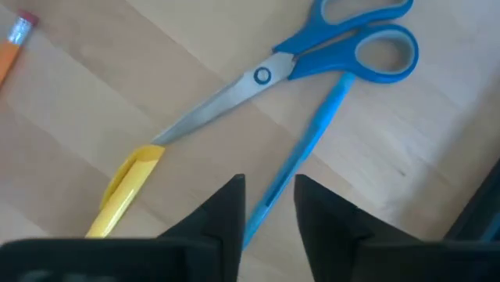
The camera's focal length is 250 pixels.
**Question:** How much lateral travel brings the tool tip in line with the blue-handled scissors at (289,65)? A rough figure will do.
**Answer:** 16 mm right.

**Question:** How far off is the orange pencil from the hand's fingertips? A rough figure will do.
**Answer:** 178 mm.

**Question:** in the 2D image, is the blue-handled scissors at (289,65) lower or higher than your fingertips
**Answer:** Higher.

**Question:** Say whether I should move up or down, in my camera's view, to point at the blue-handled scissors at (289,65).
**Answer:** Up.

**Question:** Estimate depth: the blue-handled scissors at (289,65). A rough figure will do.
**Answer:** 171 mm.

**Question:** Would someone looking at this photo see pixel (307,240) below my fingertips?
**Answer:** Yes.

